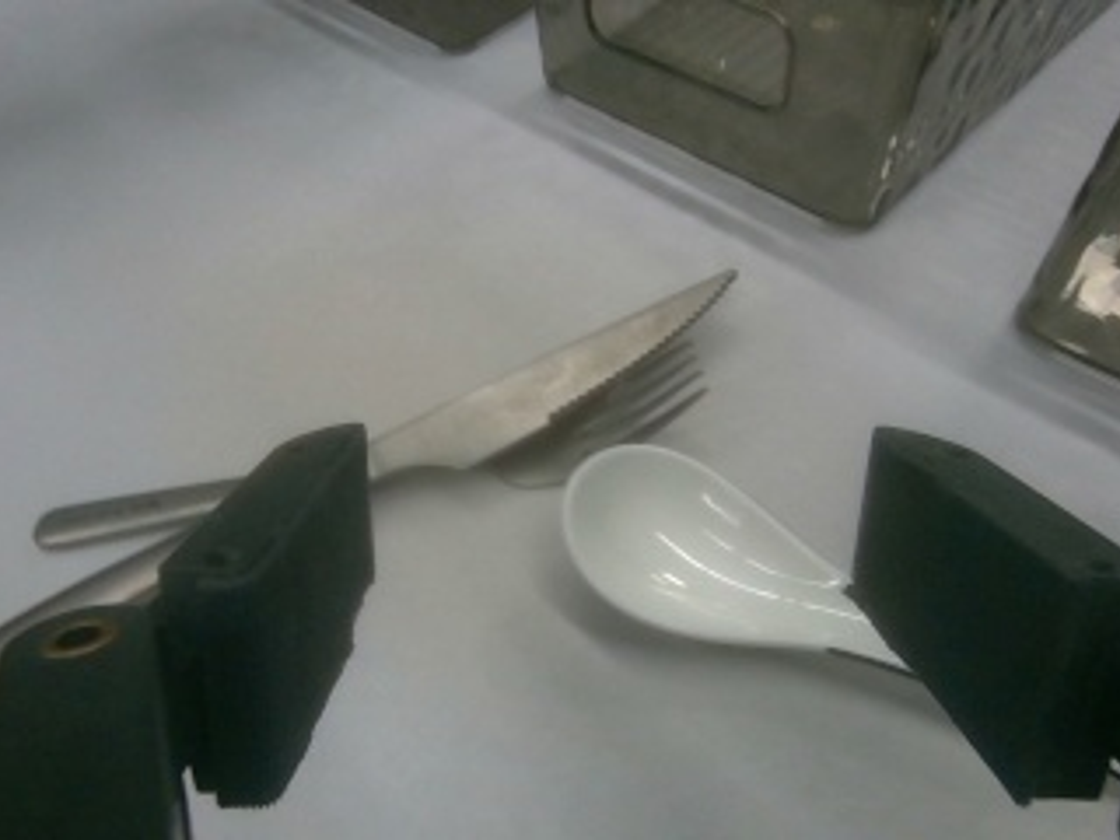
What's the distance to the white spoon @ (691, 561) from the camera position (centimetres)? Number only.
17.6
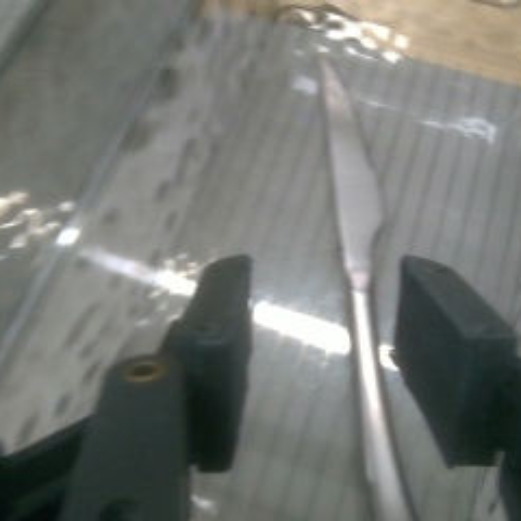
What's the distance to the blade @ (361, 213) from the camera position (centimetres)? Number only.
21.4
